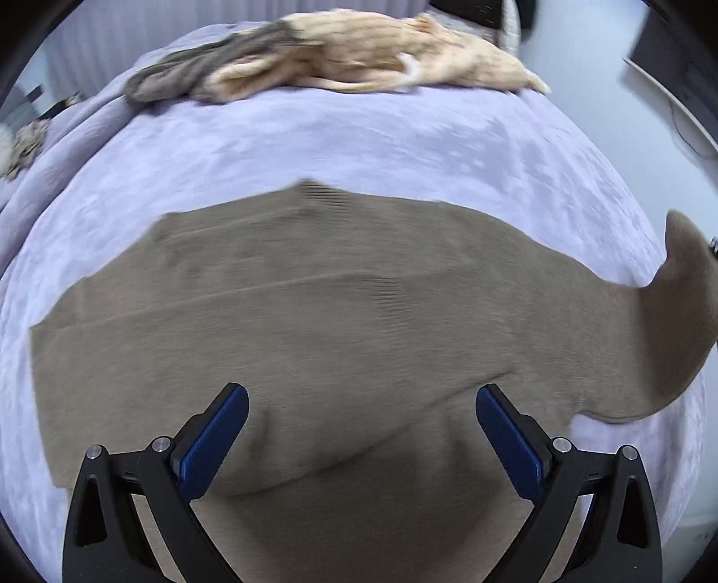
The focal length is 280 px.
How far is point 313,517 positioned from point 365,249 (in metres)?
0.17

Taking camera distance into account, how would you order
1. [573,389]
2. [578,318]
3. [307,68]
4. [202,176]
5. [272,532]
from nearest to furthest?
[272,532]
[573,389]
[578,318]
[202,176]
[307,68]

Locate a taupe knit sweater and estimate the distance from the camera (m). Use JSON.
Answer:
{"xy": [341, 314], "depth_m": 0.170}

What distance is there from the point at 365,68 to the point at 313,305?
1.236 ft

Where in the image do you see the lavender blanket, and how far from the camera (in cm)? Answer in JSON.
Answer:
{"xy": [359, 144], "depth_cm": 22.7}

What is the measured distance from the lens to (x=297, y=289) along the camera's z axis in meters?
0.17

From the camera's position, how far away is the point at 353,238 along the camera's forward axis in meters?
0.19

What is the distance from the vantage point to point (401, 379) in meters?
0.16

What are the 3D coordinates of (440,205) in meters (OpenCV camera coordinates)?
(0.064, -0.080, 0.207)

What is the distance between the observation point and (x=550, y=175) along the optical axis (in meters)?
0.25

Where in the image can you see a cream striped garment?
(382, 54)

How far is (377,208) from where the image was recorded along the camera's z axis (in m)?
0.20

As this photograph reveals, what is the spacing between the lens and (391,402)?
5.89 inches

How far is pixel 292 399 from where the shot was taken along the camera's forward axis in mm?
146

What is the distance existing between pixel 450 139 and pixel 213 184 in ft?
0.80

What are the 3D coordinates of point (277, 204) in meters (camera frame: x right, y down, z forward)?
(-0.063, -0.075, 0.193)

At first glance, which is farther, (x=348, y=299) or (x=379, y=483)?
(x=348, y=299)

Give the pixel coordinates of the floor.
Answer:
(606, 112)

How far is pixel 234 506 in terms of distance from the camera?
0.374 ft

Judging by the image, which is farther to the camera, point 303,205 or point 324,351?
point 303,205

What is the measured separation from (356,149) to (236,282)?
0.16 m
